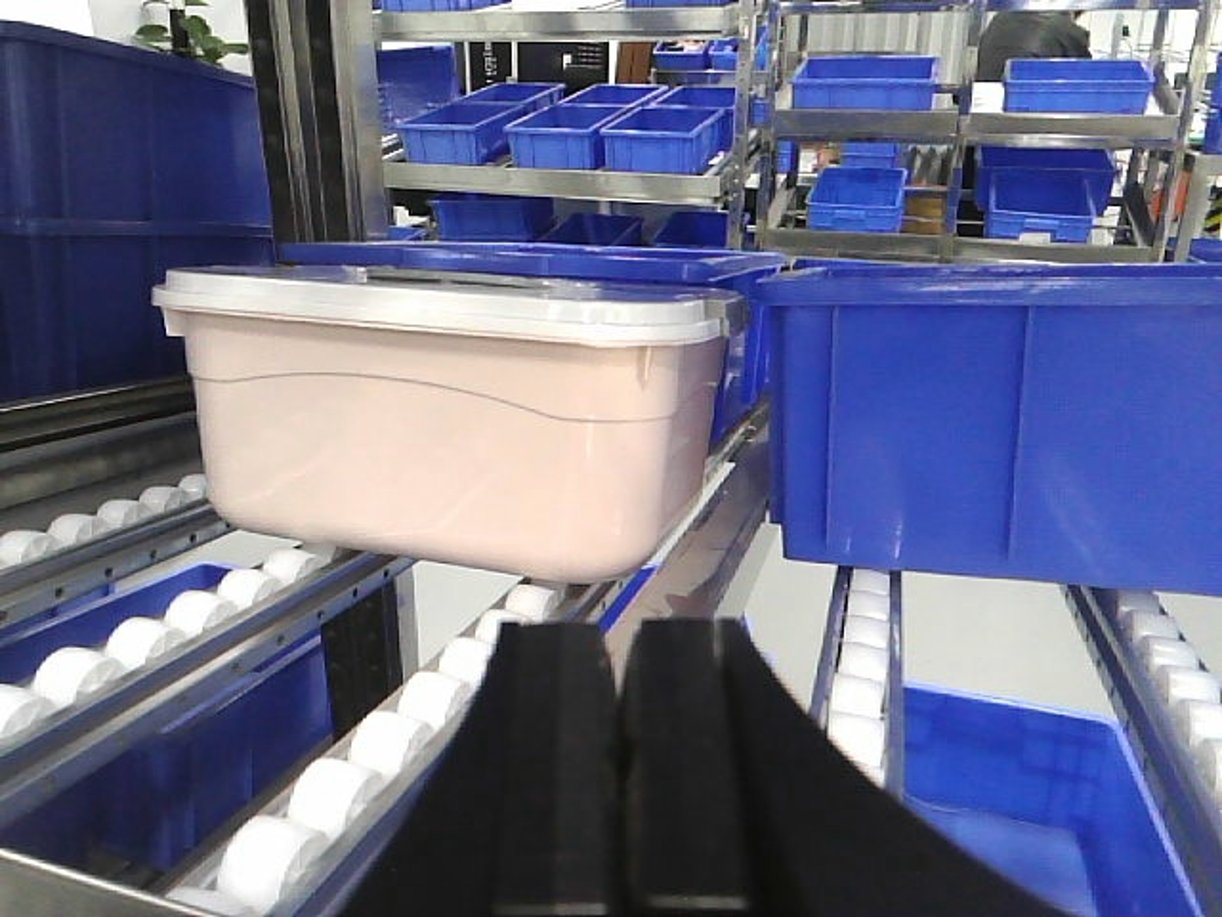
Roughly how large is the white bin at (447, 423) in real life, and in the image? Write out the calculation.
Actual span: about 28.6 cm
Edge pixels: (199, 408), (706, 440)
Span in the image = sqrt((706 - 199)^2 + (440 - 408)^2) = 508 px
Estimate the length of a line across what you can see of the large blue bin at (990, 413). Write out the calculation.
Actual span: about 16.9 cm
Edge pixels: (990, 268), (990, 575)
Span in the image = 575 - 268 = 307 px
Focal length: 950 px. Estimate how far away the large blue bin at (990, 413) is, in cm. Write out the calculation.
Depth = focal length * actual span / span in the image = 950 * 16.9 / 307 = 52.3 cm
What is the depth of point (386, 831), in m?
0.337
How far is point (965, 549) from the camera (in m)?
0.535
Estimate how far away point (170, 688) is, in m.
0.428
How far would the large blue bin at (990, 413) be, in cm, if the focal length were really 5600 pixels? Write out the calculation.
Depth = focal length * actual span / span in the image = 5600 * 16.9 / 307 = 308.3 cm
